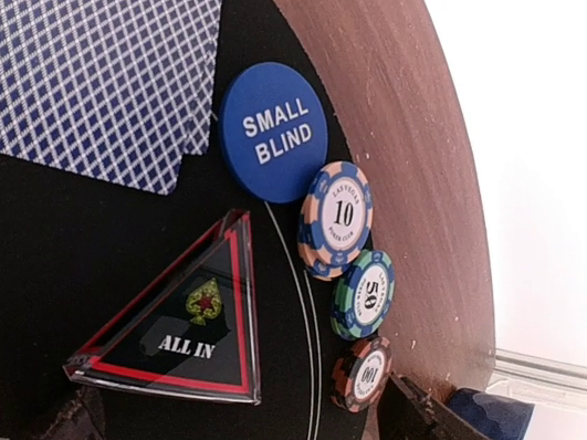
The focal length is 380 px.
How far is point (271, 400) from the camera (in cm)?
13.5
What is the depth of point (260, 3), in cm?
12.1
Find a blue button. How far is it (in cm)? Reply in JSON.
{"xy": [273, 123], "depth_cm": 12.3}
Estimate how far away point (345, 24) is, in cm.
15.7
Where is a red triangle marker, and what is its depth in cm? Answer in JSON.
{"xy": [182, 339], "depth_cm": 10.5}
